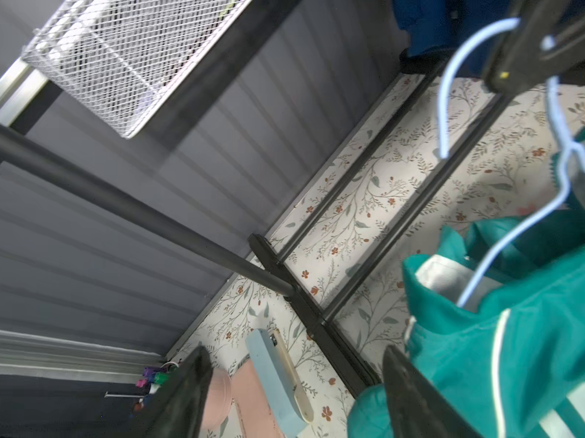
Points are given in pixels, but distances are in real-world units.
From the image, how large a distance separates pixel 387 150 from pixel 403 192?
0.111 metres

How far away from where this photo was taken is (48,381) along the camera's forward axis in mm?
452

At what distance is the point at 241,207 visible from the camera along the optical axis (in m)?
0.577

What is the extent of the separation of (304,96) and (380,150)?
19.9 centimetres

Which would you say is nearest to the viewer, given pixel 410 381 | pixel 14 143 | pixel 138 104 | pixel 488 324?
pixel 410 381

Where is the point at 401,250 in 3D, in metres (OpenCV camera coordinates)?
(0.183, 0.050, 0.412)

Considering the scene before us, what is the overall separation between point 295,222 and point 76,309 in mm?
465

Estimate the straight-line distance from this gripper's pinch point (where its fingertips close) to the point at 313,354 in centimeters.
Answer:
35.7

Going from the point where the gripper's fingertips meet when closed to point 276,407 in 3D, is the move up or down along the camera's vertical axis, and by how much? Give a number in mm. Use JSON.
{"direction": "down", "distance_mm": 204}

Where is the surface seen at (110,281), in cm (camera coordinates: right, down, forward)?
(-36.0, 11.6, 48.8)

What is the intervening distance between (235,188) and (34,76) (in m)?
0.326

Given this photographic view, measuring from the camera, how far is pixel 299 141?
22.83 inches

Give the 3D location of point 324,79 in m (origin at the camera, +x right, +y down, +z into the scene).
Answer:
(0.072, -0.290, 0.544)

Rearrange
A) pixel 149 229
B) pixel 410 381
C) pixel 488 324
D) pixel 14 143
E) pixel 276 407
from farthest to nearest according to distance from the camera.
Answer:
pixel 276 407 → pixel 149 229 → pixel 14 143 → pixel 488 324 → pixel 410 381

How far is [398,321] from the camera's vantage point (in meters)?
0.366

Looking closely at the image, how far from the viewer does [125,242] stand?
472mm

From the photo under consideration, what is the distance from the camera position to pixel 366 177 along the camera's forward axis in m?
0.523

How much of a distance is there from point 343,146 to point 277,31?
26.8cm

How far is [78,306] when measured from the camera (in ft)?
1.556

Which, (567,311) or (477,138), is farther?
(477,138)

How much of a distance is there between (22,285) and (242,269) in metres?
0.388

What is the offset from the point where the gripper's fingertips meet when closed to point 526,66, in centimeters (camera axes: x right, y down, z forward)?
(9.8, -11.0, 0.7)

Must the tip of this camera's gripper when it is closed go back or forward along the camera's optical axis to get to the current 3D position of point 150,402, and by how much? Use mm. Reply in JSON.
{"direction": "back", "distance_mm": 27}

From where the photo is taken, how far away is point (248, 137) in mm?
511

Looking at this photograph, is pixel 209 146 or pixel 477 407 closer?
pixel 477 407

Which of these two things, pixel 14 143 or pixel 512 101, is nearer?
pixel 14 143

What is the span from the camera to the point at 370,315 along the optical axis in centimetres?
39.1
